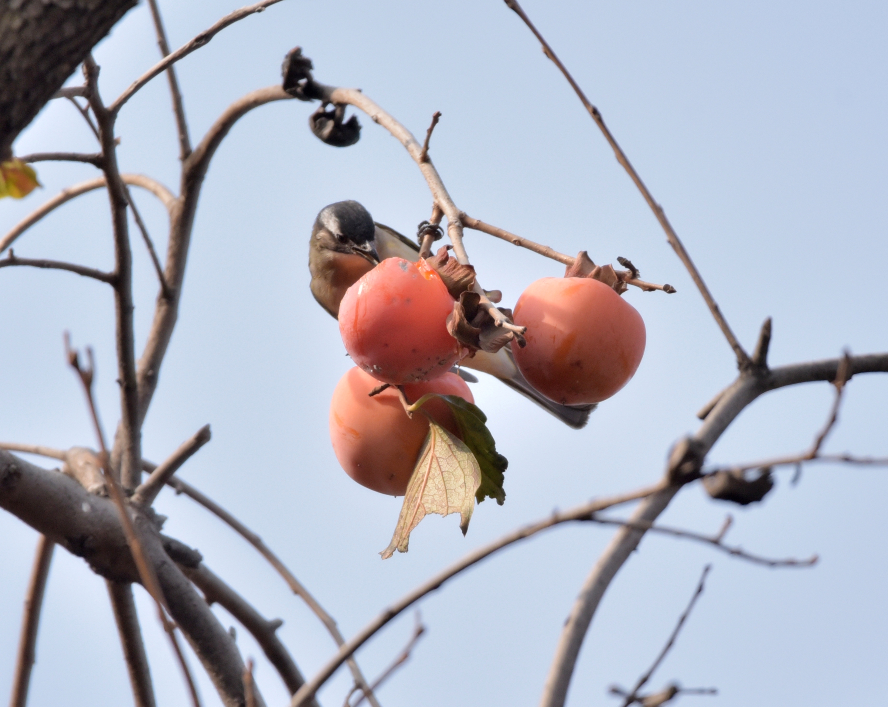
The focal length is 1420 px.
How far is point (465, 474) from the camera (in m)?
0.56
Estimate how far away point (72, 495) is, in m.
0.70
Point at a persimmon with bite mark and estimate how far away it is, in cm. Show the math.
Location: (386, 427)
Endpoints: (337, 457), (463, 381)
Size in pixels = √((463 - 337)² + (457 - 381)²) = 147 px
Physical size ≈ 6.2 cm
Depth = focal length × physical size / size in pixels = 1420 × 6.2 / 147 = 59.9 cm
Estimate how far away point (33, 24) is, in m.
0.51
